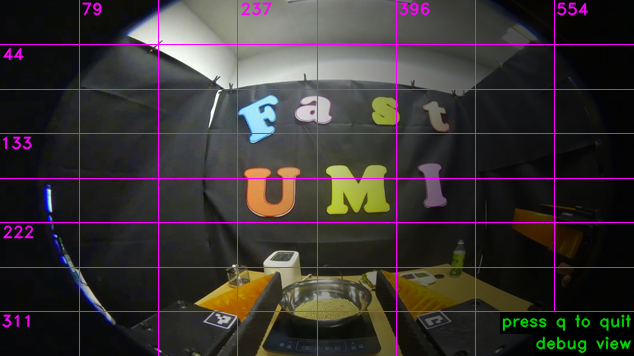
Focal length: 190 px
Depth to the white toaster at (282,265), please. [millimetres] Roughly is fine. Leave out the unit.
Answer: 632
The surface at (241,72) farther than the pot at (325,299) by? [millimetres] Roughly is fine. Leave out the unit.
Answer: 870
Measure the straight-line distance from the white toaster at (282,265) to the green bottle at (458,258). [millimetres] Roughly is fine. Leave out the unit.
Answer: 743
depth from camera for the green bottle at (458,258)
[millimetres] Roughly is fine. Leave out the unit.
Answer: 567
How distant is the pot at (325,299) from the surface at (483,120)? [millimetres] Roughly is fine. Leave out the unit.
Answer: 1478
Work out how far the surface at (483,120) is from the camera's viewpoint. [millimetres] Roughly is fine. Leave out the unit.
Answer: 839
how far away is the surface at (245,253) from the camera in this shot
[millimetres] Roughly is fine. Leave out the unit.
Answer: 935
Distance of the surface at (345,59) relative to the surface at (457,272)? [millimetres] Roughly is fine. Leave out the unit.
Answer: 1861
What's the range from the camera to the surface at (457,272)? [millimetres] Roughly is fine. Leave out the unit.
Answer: 542
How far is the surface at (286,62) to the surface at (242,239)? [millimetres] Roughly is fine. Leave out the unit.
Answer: 1631
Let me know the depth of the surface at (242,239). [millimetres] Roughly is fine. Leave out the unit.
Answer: 944
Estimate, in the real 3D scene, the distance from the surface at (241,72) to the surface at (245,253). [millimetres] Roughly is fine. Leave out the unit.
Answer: 1673
